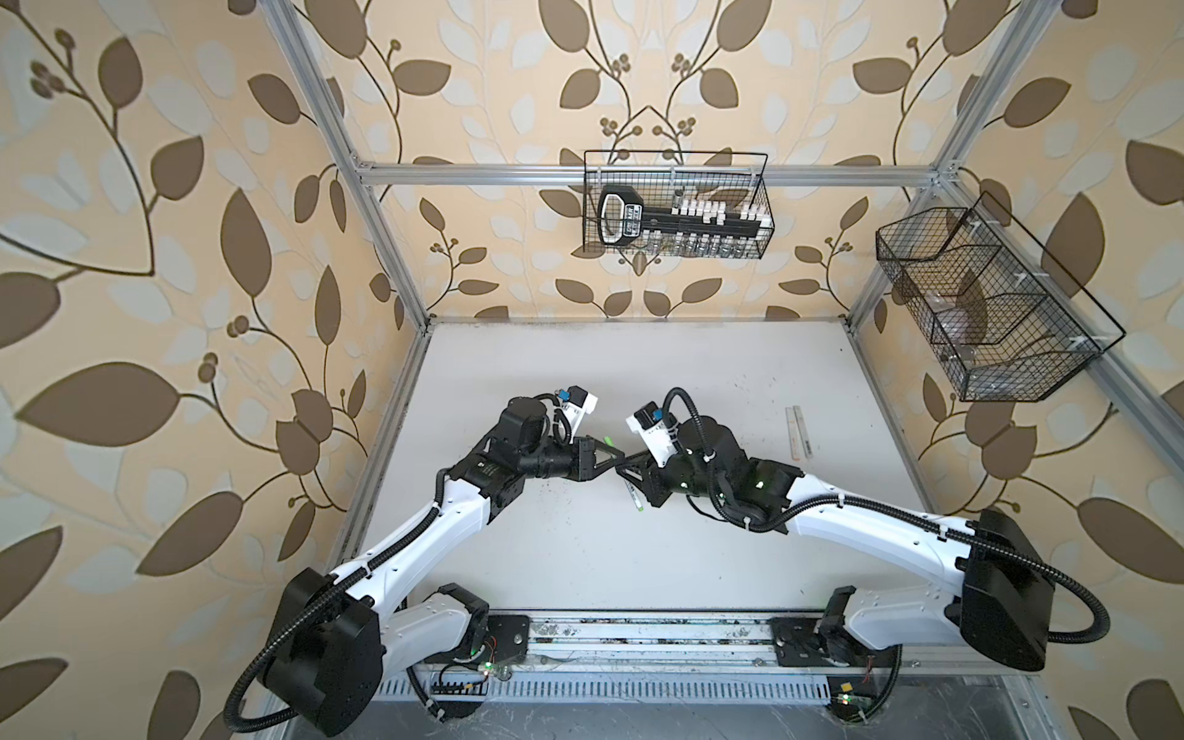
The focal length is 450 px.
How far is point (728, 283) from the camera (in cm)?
118.9
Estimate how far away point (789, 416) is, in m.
1.033
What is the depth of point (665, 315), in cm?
127.3
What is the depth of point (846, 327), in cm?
124.6
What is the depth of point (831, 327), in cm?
122.6
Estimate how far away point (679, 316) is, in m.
1.264
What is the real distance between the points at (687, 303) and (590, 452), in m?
0.656
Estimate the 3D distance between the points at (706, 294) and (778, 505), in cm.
76.4
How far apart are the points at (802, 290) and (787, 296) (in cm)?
4.0
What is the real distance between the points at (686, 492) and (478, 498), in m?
0.292
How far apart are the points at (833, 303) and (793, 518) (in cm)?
86.7
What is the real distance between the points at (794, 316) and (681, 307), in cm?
32.0
